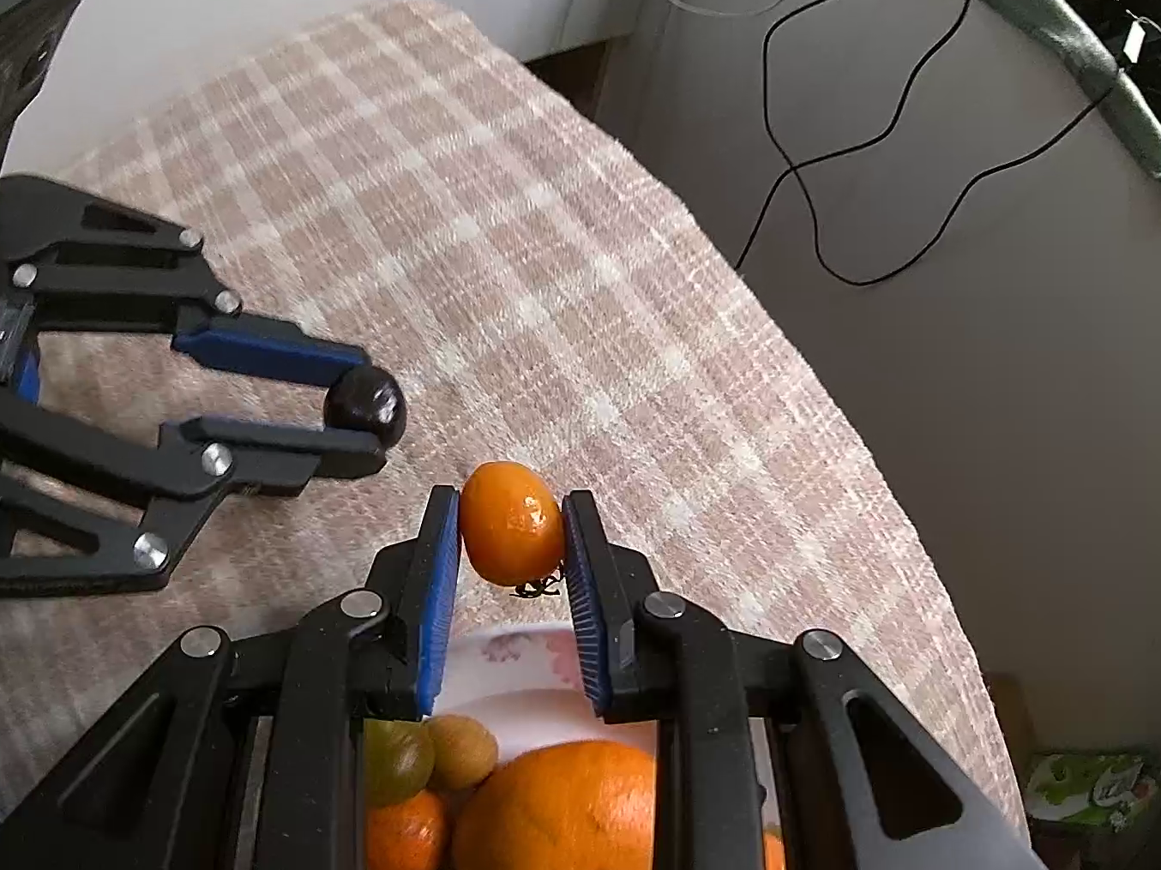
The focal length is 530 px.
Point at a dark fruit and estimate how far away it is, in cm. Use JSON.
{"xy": [364, 406], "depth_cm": 14.0}
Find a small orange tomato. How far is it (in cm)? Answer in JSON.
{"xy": [510, 523], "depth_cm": 10.8}
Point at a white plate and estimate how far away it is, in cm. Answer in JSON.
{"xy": [519, 645], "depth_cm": 13.4}
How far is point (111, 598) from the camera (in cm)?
14.9
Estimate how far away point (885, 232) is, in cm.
36.6
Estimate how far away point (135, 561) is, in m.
0.082
